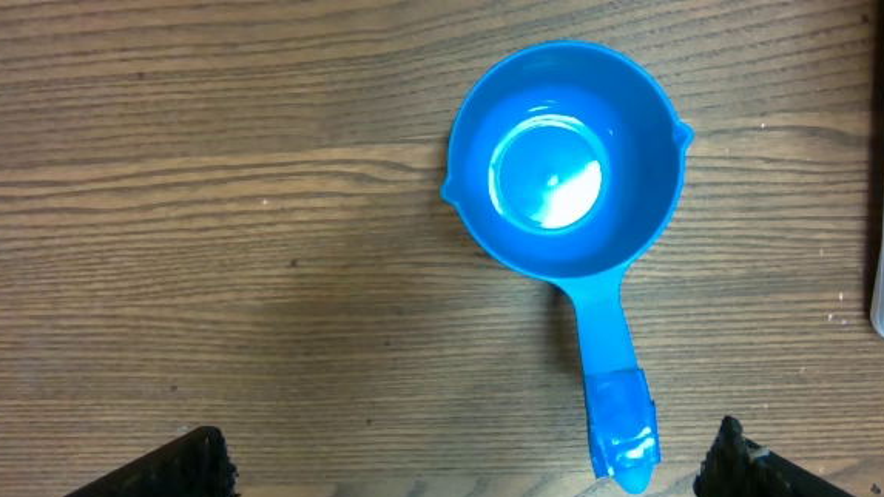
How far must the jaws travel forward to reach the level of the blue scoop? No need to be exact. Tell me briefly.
Roughly 156 millimeters ahead of the tips.
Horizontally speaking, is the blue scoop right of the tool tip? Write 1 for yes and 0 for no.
1
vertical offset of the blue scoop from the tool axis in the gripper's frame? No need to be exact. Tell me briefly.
Target offset 30 millimeters up.
